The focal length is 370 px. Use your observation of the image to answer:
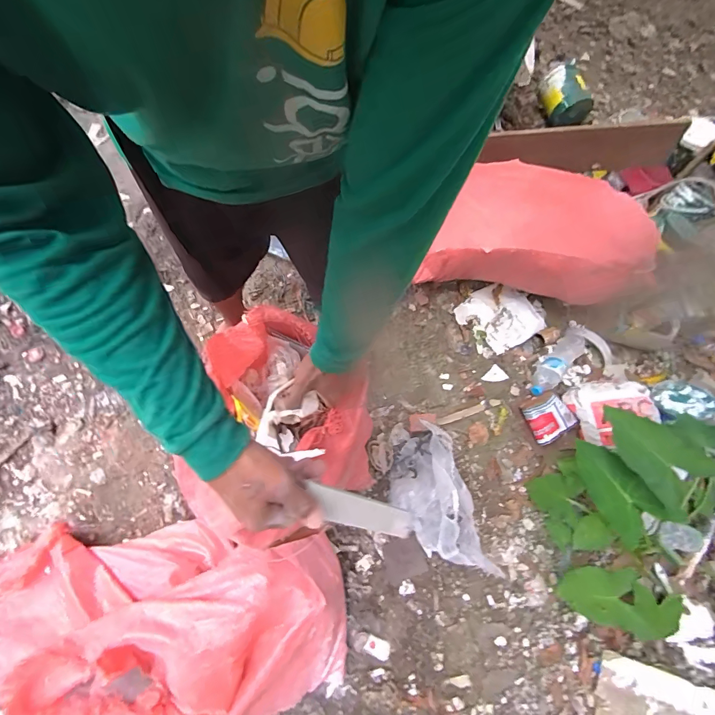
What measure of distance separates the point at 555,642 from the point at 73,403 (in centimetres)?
155.8

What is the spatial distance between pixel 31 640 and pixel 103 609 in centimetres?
19.0

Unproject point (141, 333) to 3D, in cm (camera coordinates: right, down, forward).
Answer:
(-17.8, -2.0, 30.9)

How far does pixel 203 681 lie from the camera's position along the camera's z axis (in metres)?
0.723

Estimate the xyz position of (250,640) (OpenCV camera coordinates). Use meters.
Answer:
(-0.213, 0.563, 0.745)

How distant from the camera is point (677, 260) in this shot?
1340 millimetres

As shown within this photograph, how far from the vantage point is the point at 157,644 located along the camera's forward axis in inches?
28.70

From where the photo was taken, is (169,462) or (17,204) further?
(169,462)

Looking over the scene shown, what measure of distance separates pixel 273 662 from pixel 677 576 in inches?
41.86

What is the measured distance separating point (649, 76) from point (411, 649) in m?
2.770

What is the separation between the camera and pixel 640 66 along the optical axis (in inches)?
77.15

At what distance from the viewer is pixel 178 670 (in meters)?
0.719

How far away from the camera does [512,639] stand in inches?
40.07

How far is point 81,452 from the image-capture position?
1107 millimetres

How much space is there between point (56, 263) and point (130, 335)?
0.070m

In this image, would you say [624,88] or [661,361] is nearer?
[661,361]

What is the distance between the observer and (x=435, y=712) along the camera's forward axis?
0.946 meters

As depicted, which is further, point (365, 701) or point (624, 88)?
point (624, 88)

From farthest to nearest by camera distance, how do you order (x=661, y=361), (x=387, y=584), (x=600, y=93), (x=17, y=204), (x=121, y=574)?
(x=600, y=93) → (x=661, y=361) → (x=387, y=584) → (x=121, y=574) → (x=17, y=204)

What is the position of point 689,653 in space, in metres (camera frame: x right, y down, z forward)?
(0.875, 0.780, 0.988)

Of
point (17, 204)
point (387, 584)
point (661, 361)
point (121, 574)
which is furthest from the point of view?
point (661, 361)

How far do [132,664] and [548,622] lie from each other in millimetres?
1031

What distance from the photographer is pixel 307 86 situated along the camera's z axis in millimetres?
244
